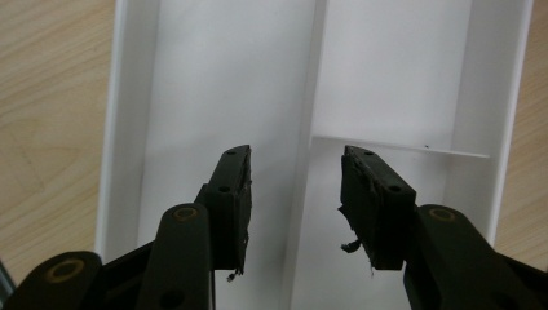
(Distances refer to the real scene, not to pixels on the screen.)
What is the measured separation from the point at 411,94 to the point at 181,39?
11.3cm

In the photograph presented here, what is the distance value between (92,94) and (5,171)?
0.055 meters

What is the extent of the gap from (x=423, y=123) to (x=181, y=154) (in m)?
0.118

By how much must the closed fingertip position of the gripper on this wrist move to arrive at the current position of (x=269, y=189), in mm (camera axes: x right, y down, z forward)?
(-12, 9, 22)

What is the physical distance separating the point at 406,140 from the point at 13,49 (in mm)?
189

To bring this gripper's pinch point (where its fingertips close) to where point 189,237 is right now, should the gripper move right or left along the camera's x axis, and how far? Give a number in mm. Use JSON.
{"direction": "left", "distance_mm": 28}

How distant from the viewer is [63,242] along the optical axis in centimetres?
13.4

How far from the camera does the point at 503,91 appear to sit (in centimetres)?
11.2

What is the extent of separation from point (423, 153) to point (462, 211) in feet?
0.102

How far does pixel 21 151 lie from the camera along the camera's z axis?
0.131 m

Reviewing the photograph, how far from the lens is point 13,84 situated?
12.9 centimetres

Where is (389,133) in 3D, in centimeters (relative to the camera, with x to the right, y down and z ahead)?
(5.6, -1.0, 13.6)

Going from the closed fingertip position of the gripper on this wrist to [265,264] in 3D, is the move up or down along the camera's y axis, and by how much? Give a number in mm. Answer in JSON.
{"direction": "down", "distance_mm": 46}

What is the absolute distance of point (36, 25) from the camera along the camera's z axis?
0.418ft

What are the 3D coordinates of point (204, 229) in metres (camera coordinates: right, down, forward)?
(-0.016, 0.017, 0.065)

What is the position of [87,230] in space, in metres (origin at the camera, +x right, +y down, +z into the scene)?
(-0.090, 0.036, 0.134)

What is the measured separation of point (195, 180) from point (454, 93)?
132 millimetres

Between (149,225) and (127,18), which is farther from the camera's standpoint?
(149,225)

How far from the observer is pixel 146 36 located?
12.5 cm

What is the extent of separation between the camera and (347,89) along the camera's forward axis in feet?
0.440

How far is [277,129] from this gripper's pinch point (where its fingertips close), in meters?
0.030

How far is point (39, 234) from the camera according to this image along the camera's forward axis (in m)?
0.134

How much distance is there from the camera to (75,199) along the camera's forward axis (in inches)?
5.24

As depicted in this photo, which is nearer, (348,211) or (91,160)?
(348,211)
